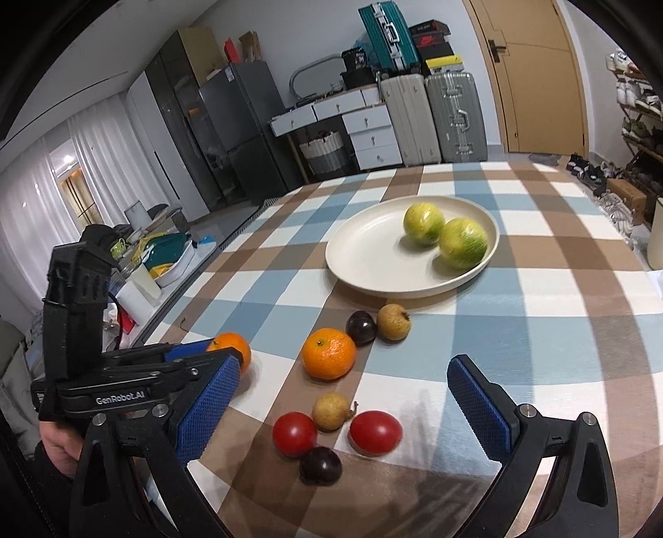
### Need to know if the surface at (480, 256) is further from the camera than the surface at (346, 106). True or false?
false

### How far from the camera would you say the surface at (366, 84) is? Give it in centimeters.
156.4 centimeters

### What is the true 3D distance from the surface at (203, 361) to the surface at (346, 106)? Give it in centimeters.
218.9 centimeters

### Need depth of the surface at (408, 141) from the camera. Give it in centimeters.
178.4 centimeters

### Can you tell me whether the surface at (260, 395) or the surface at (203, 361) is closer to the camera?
the surface at (203, 361)

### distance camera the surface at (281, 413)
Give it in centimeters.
19.8 centimeters

